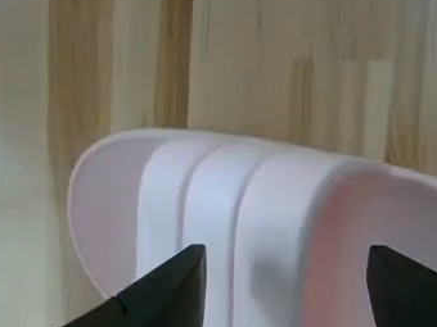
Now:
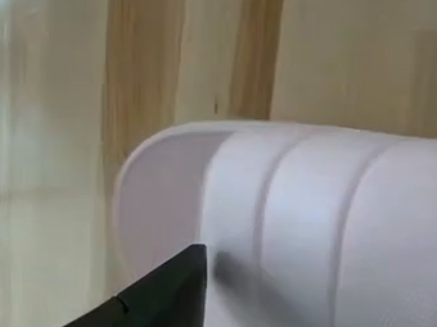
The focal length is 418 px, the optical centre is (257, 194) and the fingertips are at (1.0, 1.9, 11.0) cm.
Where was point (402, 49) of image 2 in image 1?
[281, 72]
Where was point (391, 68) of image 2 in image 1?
[274, 86]
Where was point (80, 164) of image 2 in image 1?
[31, 175]
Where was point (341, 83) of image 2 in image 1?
[239, 99]
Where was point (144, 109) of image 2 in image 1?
[85, 124]
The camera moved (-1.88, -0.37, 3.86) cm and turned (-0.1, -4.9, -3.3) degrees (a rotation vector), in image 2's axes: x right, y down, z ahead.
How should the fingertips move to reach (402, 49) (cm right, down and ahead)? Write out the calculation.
Match in image 1: (281, 72)
Lens distortion: small
Without the rotation = (281, 72) rotated by (0.1, 4.9, 3.3) degrees = (324, 73)
Disparity in x = 324 - 402 = -78 px
Pixels from centre = 324 - 257 = 67 px
Depth = (focal length × move right - pixels from centre × move ahead) / disparity = (418 × (-1.88) - 67 × 3.86) / (-78) = (-785.84 - 258.62) / (-78) = -1044.46 / (-78) = 13.4 cm
Right of the camera = (x - centre x) × depth / focal length = (402 - 257) × 13.4 / 418 = 4.6 cm
Down from the camera = (y - centre y) × depth / focal length = (49 - 194) × 13.4 / 418 = -4.6 cm
From the fingertips = (right, down, depth) - fingertips = (4.6, -4.6, 13.4) - (1.0, 1.9, 11.0) = (3.6, -6.5, 2.4) cm
Would closing now pinch that exact spot? no
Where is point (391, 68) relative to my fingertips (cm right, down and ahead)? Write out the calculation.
Match in image 1: (274, 86)
Lens distortion: small
Without the rotation = (274, 86) rotated by (0.1, 4.9, 3.3) degrees = (316, 87)
Disparity in x = 316 - 391 = -75 px
Pixels from centre = 316 - 257 = 59 px
Depth = (focal length × move right - pixels from centre × move ahead) / disparity = (418 × (-1.88) - 59 × 3.86) / (-75) = (-785.84 - 227.74) / (-75) = -1013.58 / (-75) = 13.5 cm
Right of the camera = (x - centre x) × depth / focal length = (391 - 257) × 13.5 / 418 = 4.3 cm
Down from the camera = (y - centre y) × depth / focal length = (68 - 194) × 13.5 / 418 = -4.1 cm
From the fingertips = (right, down, depth) - fingertips = (4.3, -4.1, 13.5) - (1.0, 1.9, 11.0) = (3.3, -6.0, 2.5) cm
Would closing now pinch that exact spot? no
